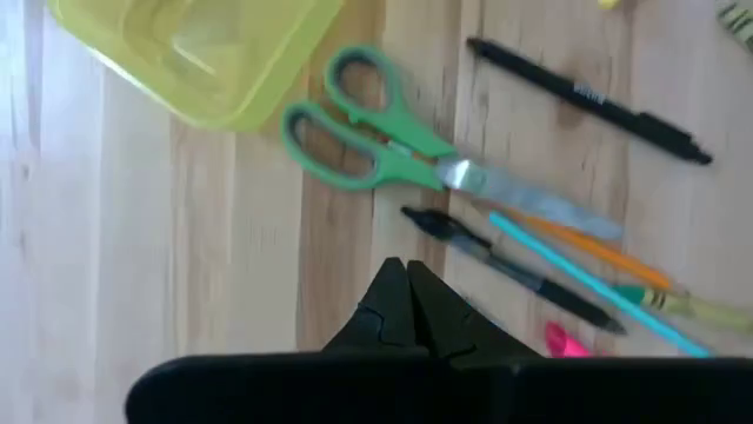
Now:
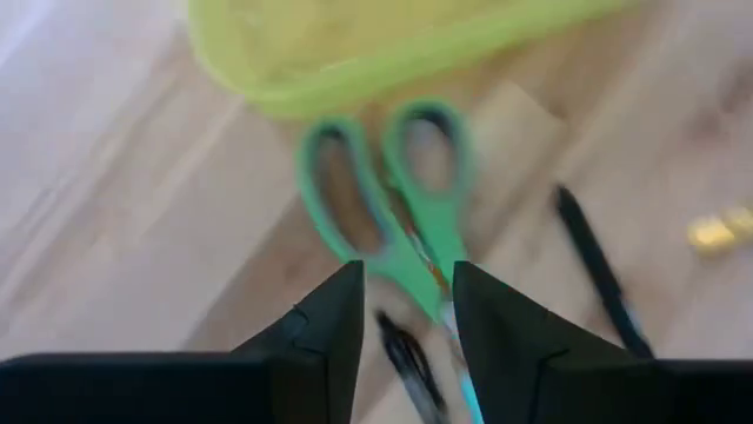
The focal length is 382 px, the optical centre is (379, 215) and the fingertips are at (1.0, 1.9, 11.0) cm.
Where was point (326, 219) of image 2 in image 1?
[333, 173]
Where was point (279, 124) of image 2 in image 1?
[261, 132]
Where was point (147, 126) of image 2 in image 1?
[193, 174]
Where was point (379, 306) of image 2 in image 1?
[399, 205]
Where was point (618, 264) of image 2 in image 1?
[555, 64]
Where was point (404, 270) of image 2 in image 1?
[397, 169]
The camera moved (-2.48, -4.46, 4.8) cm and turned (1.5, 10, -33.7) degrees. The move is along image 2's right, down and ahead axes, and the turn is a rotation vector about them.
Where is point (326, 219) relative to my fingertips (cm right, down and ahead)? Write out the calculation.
Same point in image 1: (333, 173)
Lens distortion: small
Without the rotation = (333, 173) rotated by (-1.5, -10, 33.7) degrees = (297, 143)
Disparity in y = 143 - 219 = -76 px
Pixels from centre = 143 - 215 = -72 px
Depth = (focal length · move down - pixels from centre · move ahead) / disparity = (382 · (-4.46) - (-72) · 4.8) / (-76) = (-1703.72 - (-345.6)) / (-76) = -1358.12 / (-76) = 17.9 cm
Right of the camera = (x - centre x) · depth / focal length = (326 - 379) · 17.9 / 382 = -2.5 cm
Down from the camera = (y - centre y) · depth / focal length = (219 - 215) · 17.9 / 382 = 0.2 cm
Offset = (right, down, depth) - fingertips = (-2.5, 0.2, 17.9) - (1.0, 1.9, 11.0) = (-3.5, -1.7, 6.9) cm
Between the fingers? no
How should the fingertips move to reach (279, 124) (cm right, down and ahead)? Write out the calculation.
Same point in image 1: (261, 132)
Lens distortion: small
Without the rotation = (261, 132) rotated by (-1.5, -10, 33.7) degrees = (257, 64)
Disparity in y = 64 - 124 = -60 px
Pixels from centre = 64 - 215 = -151 px
Depth = (focal length · move down - pixels from centre · move ahead) / disparity = (382 · (-4.46) - (-151) · 4.8) / (-60) = (-1703.72 - (-724.8)) / (-60) = -978.92 / (-60) = 16.3 cm
Right of the camera = (x - centre x) · depth / focal length = (279 - 379) · 16.3 / 382 = -4.3 cm
Down from the camera = (y - centre y) · depth / focal length = (124 - 215) · 16.3 / 382 = -3.9 cm
Offset = (right, down, depth) - fingertips = (-4.3, -3.9, 16.3) - (1.0, 1.9, 11.0) = (-5.3, -5.8, 5.3) cm
Between the fingers? no
